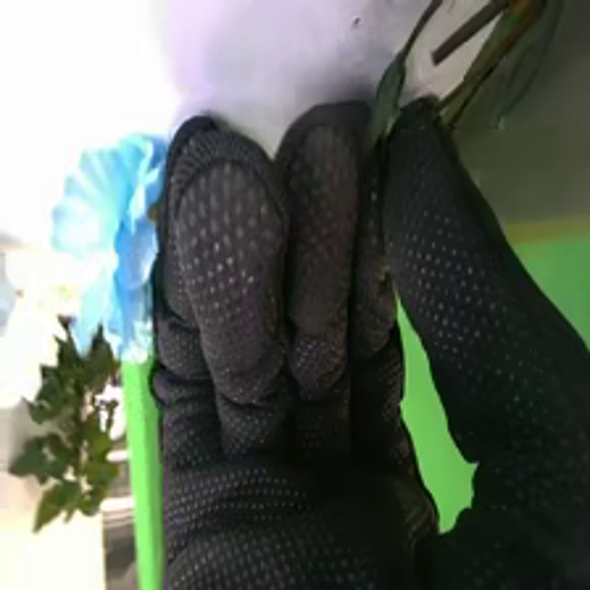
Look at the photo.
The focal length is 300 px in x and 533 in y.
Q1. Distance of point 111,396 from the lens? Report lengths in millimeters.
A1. That's 2673 mm.

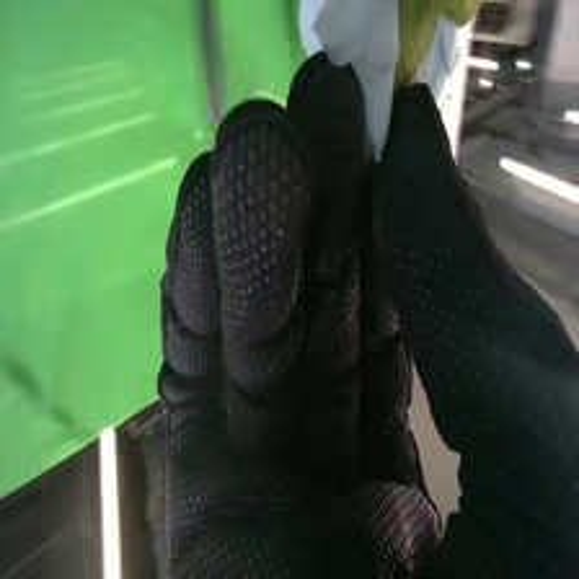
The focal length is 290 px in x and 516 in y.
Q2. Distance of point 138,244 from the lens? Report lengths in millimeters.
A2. That's 1067 mm.

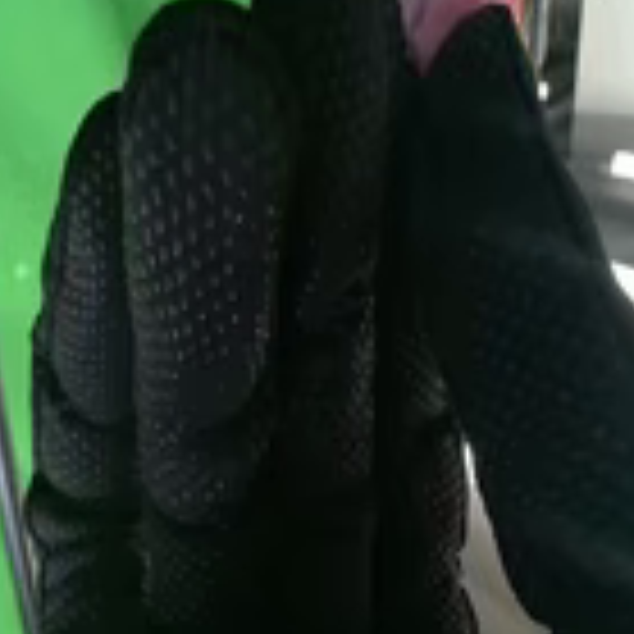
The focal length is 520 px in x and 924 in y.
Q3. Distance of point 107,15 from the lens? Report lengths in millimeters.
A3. That's 1127 mm.

